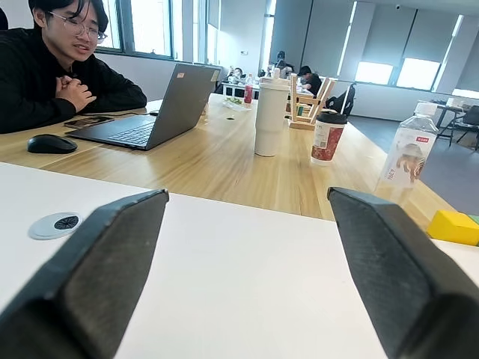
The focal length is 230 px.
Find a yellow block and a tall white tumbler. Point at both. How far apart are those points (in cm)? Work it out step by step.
Yellow block: pixel (462, 227), depth ≈ 36.5 cm
Tall white tumbler: pixel (273, 87), depth ≈ 57.3 cm
Gap across the image ≈ 42.4 cm
Depth gap = 57.3 − 36.5 = 20.8 cm
Distance = √(gap across the image² + depth gap²) = √(42.4² + 20.8²) = 47.2 cm
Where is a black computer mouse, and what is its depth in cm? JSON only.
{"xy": [42, 143], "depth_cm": 50.5}
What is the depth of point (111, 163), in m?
0.51
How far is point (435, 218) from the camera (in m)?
0.41
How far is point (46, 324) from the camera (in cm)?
4.6
